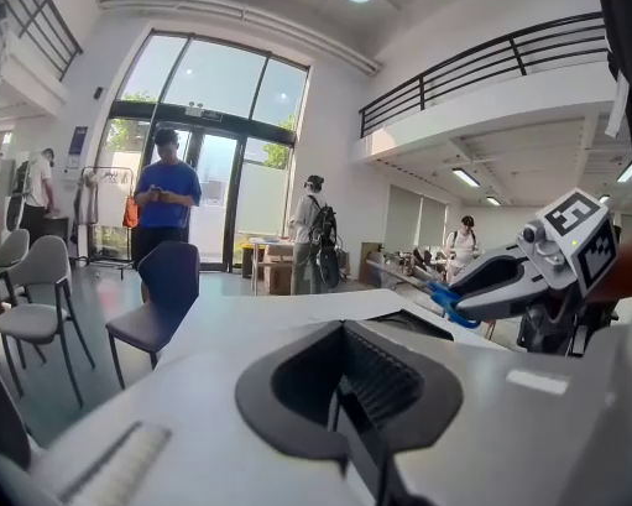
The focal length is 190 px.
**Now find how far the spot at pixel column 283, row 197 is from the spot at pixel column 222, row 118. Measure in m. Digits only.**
1.84

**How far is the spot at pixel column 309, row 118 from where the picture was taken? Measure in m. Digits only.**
3.09

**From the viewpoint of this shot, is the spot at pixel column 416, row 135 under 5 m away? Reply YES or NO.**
YES

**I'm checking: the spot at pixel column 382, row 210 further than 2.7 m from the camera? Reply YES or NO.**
YES

